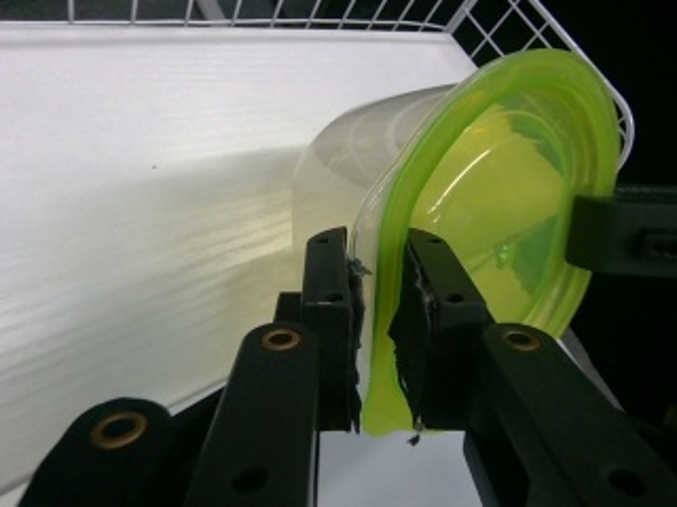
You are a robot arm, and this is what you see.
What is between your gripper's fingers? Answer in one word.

Container

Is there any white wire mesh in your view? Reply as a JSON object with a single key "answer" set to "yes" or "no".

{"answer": "yes"}

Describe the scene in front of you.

My black gripper has its fingers around the rim of a clear plastic container with a translucent yellow-green lid, which is tipped on its side. Behind it is a white surface with a white wire rack or basket along its edge. The area at the far right is dark.

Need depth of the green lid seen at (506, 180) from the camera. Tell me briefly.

Roughly 15 cm.

